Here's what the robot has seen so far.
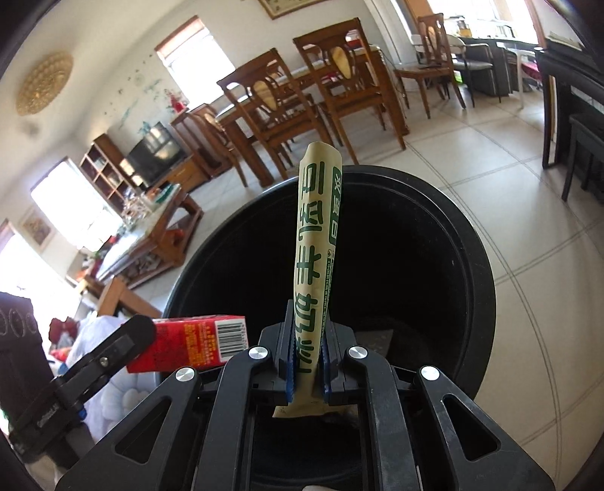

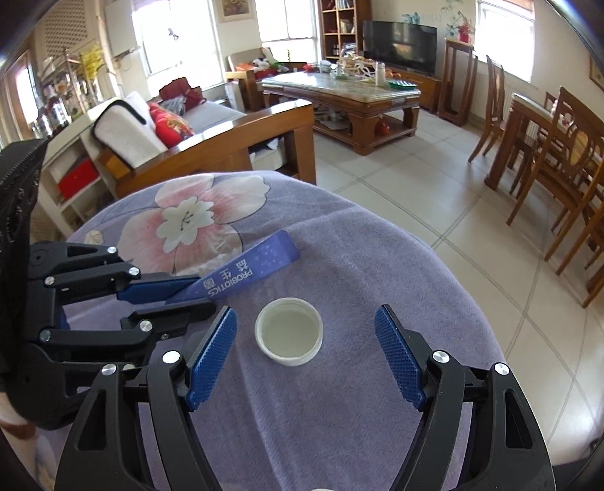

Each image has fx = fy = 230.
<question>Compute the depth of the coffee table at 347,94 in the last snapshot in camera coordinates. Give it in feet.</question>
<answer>4.4 ft.</answer>
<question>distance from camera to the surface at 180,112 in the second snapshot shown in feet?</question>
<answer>5.7 ft.</answer>
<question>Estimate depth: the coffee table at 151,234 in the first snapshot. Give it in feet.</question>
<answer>5.4 ft.</answer>
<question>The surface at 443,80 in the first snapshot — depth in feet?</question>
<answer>5.5 ft.</answer>
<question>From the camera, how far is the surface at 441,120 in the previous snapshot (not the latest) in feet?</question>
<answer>5.1 ft.</answer>
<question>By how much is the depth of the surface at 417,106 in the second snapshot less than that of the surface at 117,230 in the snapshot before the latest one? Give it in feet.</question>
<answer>2.4 ft.</answer>
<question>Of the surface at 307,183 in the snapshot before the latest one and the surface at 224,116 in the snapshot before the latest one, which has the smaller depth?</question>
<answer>The surface at 307,183 in the snapshot before the latest one.</answer>
